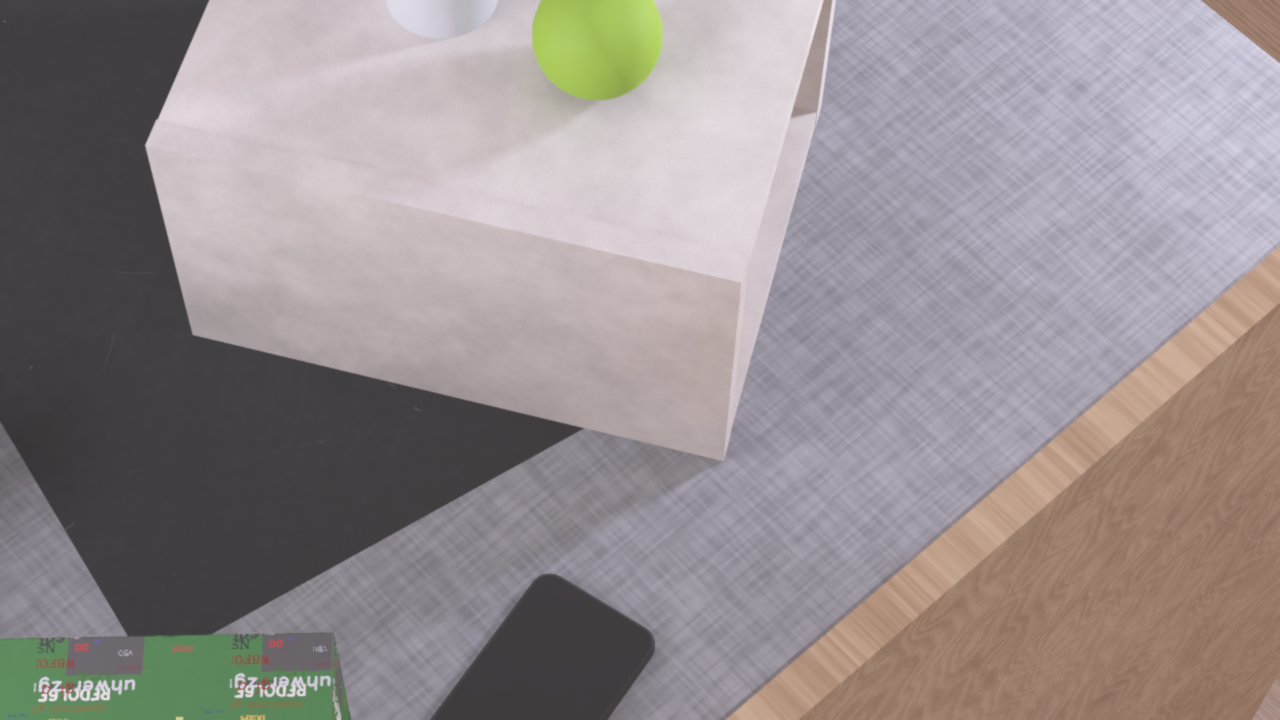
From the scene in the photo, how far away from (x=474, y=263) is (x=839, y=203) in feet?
0.95

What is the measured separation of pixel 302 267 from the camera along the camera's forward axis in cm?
139.9

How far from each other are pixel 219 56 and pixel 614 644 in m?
0.37

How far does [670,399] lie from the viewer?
1419 millimetres

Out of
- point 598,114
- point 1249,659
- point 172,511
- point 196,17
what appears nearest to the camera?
point 598,114

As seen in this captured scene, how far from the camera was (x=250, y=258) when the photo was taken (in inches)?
55.33

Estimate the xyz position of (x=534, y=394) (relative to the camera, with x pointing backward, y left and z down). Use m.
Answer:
(-1.454, 0.058, 0.019)

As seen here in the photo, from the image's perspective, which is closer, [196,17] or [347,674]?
[347,674]

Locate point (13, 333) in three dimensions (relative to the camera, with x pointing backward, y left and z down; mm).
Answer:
(-1495, 357, -15)

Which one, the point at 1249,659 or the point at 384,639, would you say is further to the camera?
the point at 1249,659

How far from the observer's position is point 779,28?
1.38 m

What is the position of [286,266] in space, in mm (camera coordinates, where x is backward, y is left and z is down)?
(-1403, 189, -50)

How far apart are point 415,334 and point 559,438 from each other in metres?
0.10

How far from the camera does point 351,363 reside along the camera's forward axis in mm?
1478

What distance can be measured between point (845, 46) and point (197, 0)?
0.40 meters

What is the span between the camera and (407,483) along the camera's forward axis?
1452 millimetres

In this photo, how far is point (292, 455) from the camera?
1460 mm

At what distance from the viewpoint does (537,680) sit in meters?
1.39

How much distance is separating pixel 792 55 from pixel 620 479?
10.15 inches

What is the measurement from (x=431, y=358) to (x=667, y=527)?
160mm

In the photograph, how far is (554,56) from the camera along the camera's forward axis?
1.31 meters

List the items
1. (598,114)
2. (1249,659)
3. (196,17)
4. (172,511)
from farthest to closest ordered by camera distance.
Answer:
(1249,659)
(196,17)
(172,511)
(598,114)

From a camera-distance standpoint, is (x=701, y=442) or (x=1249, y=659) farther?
(x=1249, y=659)
